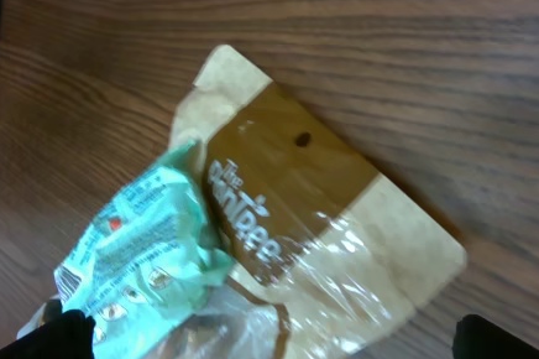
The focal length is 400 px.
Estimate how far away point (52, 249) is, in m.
0.312
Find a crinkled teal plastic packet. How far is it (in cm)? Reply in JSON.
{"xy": [145, 263], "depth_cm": 16.1}
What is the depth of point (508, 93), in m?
0.150
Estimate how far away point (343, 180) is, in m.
0.161
